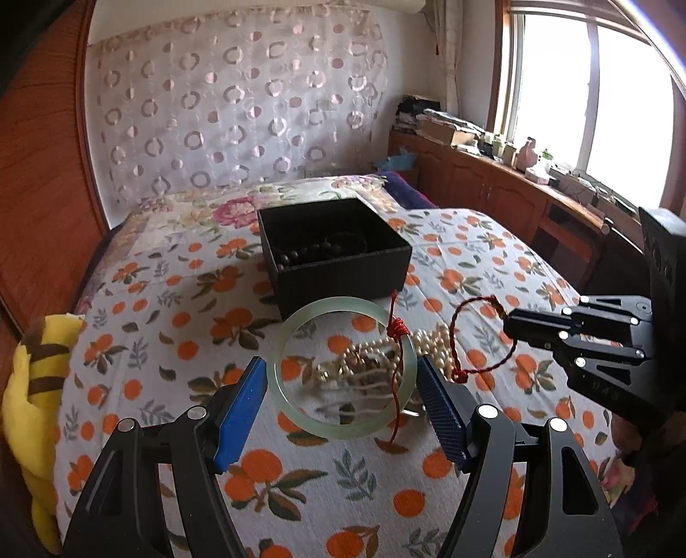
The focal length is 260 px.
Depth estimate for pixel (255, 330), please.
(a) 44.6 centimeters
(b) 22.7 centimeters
(b) 22.7 centimeters

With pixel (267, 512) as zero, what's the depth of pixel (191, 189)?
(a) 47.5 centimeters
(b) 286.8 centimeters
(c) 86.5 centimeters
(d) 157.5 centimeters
(d) 157.5 centimeters

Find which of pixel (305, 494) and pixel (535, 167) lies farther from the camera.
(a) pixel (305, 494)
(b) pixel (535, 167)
(b) pixel (535, 167)

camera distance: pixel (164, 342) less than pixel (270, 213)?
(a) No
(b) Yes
(b) Yes

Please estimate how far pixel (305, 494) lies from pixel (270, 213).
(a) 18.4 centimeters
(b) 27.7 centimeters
(b) 27.7 centimeters

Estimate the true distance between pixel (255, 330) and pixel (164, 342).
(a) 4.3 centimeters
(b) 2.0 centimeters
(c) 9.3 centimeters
(c) 9.3 centimeters

